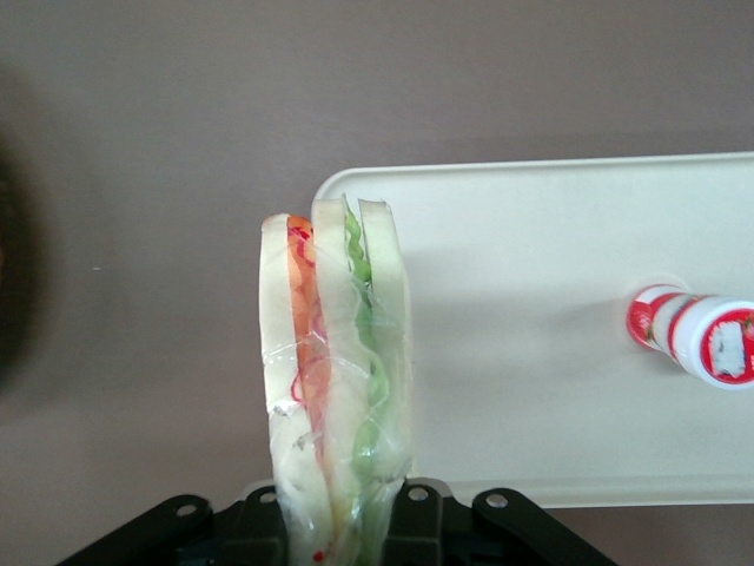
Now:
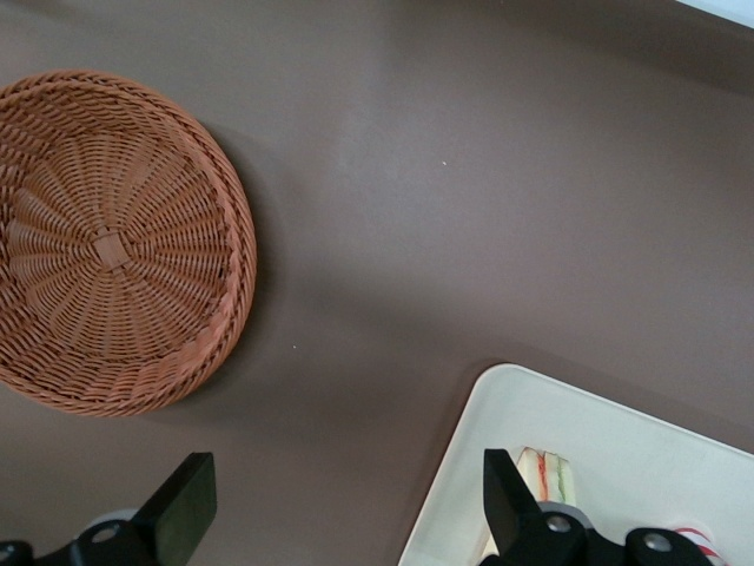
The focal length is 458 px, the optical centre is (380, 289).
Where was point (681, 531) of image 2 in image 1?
[642, 292]
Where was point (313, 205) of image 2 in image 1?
[28, 87]
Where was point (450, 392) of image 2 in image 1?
hidden
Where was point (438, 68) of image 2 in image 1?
out of view
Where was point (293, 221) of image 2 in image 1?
[15, 117]
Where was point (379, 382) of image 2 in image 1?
[210, 270]
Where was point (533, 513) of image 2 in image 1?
on the gripper
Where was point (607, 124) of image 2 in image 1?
out of view
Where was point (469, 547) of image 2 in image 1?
[408, 424]
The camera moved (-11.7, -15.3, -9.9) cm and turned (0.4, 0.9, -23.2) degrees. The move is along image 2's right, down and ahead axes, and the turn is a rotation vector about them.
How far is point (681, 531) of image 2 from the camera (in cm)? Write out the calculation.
Same point in image 1: (642, 292)
Lens distortion: small
Without the rotation = (642, 292) rotated by (-0.4, -0.9, 23.2) degrees = (610, 396)
Disparity in y = 396 - 531 = -135 px
Pixels from centre = 396 - 289 = 107 px
Depth = (focal length * move down - pixels from centre * move ahead) / disparity = (458 * (-15.3) - 107 * (-9.9)) / (-135) = (-7007.4 - (-1059.3)) / (-135) = -5948.1 / (-135) = 44.1 cm
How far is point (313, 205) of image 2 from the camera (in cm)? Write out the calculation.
Same point in image 1: (28, 87)
Lens distortion: small
Without the rotation = (28, 87) rotated by (-0.4, -0.9, 23.2) degrees = (127, -36)
Disparity in y = -36 - 205 = -241 px
Pixels from centre = -36 - 289 = -325 px
Depth = (focal length * move down - pixels from centre * move ahead) / disparity = (458 * (-15.3) - (-325) * (-9.9)) / (-241) = (-7007.4 - 3217.5) / (-241) = -10224.9 / (-241) = 42.4 cm
